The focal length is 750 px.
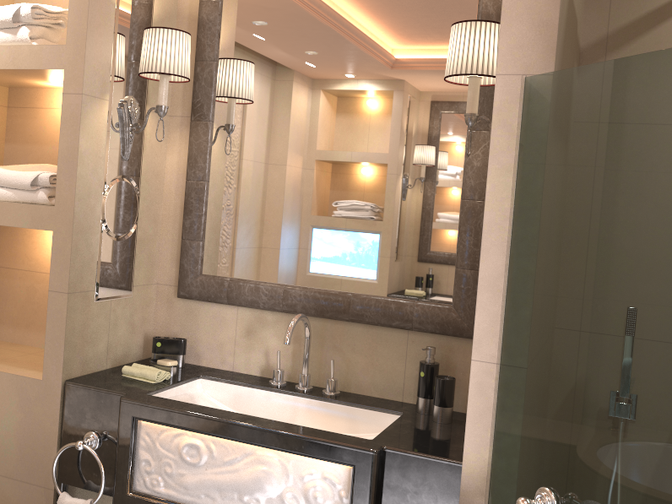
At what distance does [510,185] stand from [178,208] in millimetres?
1515

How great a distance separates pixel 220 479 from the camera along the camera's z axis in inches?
85.5

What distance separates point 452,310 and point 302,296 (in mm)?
521

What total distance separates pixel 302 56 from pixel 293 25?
116 millimetres

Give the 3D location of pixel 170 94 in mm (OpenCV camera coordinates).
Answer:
(-626, -599, 2803)

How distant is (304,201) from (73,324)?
870 millimetres

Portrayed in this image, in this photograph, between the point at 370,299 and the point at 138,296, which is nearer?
the point at 370,299

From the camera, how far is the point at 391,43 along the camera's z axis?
248 centimetres

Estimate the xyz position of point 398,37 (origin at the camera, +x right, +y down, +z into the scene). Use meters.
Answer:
(0.21, -0.71, 2.47)

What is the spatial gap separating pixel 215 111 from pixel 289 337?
35.6 inches

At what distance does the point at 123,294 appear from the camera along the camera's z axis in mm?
2648

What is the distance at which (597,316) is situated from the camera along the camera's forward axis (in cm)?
362

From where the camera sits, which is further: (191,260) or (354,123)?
(191,260)

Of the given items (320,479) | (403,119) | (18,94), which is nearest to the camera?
(320,479)

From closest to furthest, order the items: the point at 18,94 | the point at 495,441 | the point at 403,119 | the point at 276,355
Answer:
the point at 403,119 → the point at 276,355 → the point at 18,94 → the point at 495,441

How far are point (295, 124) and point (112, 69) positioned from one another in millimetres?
642

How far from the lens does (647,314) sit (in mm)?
3621

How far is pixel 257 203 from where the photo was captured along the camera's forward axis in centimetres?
267

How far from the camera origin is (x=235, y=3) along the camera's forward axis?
2.68 meters

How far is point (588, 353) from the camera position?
11.7 feet

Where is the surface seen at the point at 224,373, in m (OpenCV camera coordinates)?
(-0.40, 0.44, 2.69)

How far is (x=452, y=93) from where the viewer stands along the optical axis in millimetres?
2410

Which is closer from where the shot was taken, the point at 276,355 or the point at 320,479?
the point at 320,479
